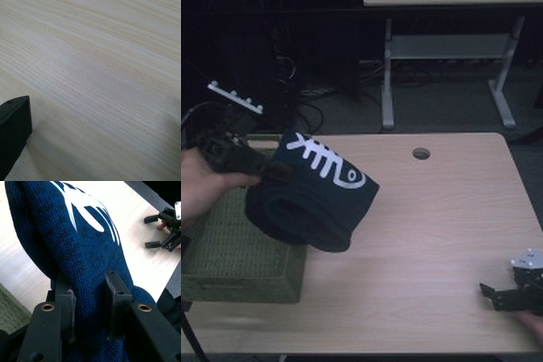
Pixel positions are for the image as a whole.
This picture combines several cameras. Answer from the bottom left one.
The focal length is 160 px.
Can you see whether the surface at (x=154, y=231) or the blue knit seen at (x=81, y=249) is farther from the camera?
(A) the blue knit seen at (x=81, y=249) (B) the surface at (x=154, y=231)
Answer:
(B) the surface at (x=154, y=231)
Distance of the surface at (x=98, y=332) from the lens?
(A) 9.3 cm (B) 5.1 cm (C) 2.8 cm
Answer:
(A) 9.3 cm
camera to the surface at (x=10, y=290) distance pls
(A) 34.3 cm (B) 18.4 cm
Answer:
(A) 34.3 cm
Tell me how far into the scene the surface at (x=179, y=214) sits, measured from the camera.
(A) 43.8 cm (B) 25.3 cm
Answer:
(A) 43.8 cm
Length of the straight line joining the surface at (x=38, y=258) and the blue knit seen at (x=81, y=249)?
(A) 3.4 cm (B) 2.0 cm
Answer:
(A) 3.4 cm
